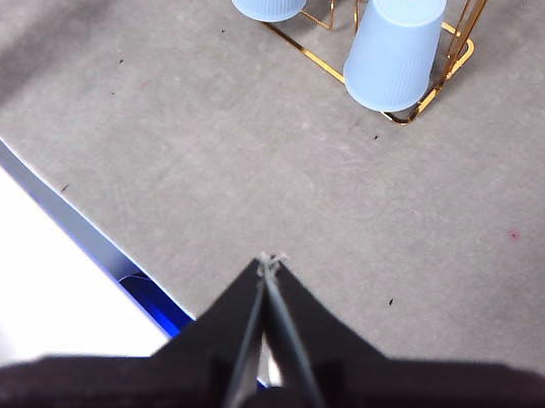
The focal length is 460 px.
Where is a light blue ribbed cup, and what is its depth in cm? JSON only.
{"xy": [387, 68], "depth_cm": 38.4}
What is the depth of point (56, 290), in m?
0.443
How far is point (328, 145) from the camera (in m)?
0.475
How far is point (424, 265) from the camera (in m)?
0.430
